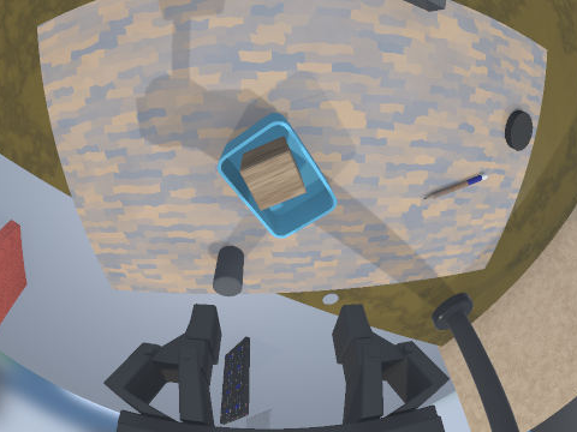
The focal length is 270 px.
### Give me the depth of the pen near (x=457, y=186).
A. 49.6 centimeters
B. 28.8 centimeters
B. 28.8 centimeters

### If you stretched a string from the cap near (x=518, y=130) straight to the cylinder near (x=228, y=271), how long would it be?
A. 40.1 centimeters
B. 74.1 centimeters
A. 40.1 centimeters

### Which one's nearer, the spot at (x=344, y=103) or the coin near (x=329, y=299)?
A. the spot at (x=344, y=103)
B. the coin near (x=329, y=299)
A. the spot at (x=344, y=103)

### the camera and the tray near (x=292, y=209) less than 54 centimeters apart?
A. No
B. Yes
B. Yes

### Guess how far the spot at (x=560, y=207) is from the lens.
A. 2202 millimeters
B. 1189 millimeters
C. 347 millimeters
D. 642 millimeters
C. 347 millimeters

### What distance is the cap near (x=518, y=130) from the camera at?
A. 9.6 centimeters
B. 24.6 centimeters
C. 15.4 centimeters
B. 24.6 centimeters

